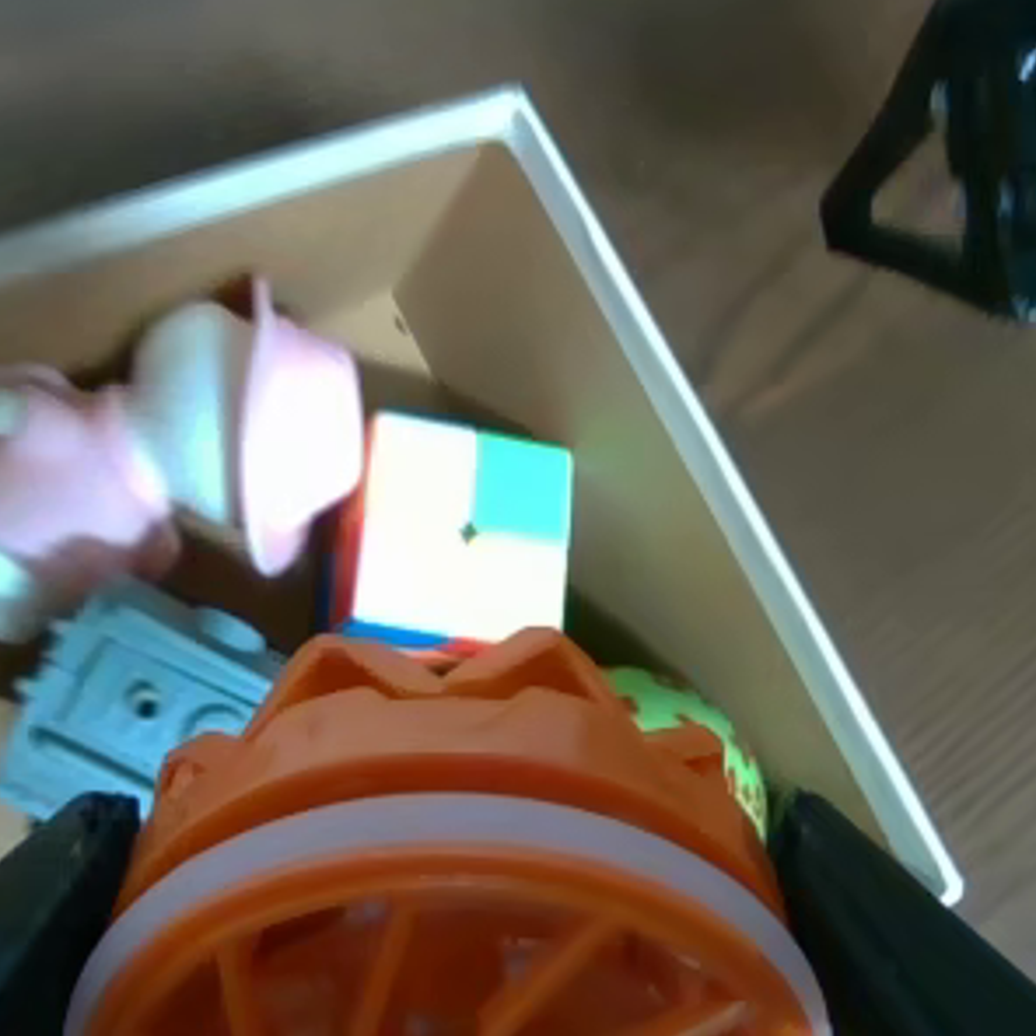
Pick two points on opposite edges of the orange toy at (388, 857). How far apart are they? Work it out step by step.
Real size ≈ 4.2 cm
Opposite edges: (134, 857), (764, 857)
Apparent size = 764 - 134 = 630 px
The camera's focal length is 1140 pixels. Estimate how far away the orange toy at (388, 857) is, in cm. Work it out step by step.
Depth = focal length · real size / apparent size = 1140 · 4.2 / 630 = 7.6 cm
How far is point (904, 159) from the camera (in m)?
0.249
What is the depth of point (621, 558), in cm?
26.7
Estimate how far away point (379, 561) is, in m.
0.243
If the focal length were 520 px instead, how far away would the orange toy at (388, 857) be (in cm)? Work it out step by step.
Depth = focal length · real size / apparent size = 520 · 4.2 / 630 = 3.5 cm
